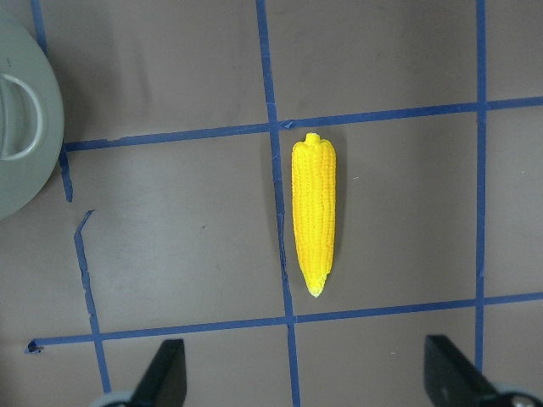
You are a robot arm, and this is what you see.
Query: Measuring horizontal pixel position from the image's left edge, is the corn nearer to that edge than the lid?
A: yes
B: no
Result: B
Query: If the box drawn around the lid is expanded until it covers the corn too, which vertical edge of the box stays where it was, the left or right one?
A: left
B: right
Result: A
